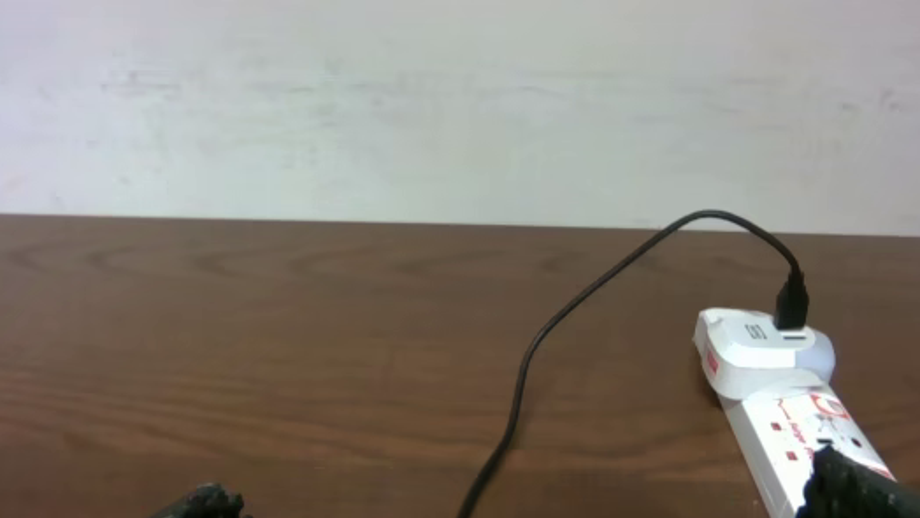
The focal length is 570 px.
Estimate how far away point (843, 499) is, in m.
0.082
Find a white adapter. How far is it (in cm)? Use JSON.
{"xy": [769, 366], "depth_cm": 32.3}
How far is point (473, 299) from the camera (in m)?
0.484
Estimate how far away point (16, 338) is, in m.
0.433
